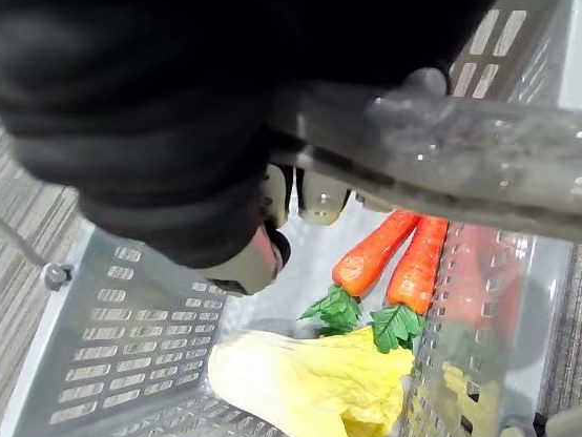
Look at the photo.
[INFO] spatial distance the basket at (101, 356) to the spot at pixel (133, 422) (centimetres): 7
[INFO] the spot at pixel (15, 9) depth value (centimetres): 4
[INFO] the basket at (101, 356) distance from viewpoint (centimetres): 22
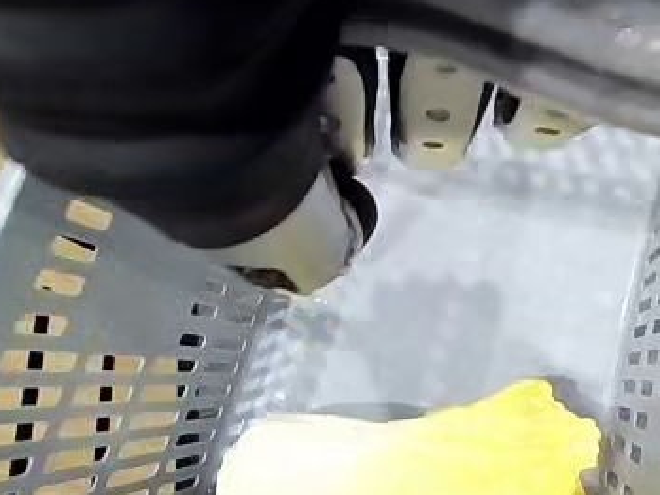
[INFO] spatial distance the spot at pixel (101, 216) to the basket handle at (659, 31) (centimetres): 24
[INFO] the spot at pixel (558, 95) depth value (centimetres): 6
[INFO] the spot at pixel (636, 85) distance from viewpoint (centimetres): 6
